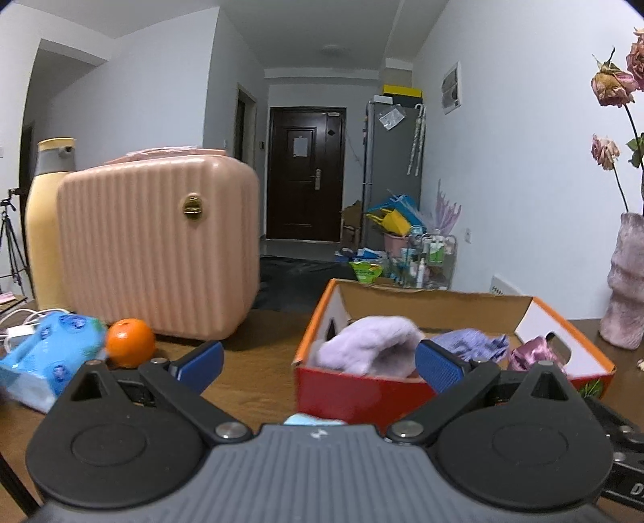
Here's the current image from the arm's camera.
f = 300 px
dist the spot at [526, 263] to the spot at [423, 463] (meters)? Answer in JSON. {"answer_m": 1.294}
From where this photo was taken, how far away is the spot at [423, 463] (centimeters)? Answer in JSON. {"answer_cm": 4.8}
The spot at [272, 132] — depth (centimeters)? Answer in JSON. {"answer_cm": 431.7}
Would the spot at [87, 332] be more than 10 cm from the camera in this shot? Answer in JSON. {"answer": true}
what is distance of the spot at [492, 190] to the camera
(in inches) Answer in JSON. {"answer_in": 52.6}
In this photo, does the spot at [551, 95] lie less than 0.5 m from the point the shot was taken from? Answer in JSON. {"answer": false}
